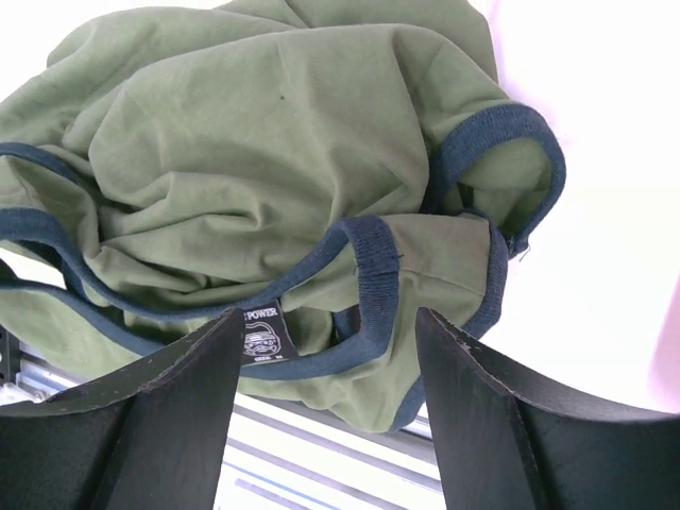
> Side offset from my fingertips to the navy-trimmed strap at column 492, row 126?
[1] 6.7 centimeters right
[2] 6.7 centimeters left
1
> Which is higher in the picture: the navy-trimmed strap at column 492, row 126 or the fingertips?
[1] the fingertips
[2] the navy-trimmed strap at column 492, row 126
2
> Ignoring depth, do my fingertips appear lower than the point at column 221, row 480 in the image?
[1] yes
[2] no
2
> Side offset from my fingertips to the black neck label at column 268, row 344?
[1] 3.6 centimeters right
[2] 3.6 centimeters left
2
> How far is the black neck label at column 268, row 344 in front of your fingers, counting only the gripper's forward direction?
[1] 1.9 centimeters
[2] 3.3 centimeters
2
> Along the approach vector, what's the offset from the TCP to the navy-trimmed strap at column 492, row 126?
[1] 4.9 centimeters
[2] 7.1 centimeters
2
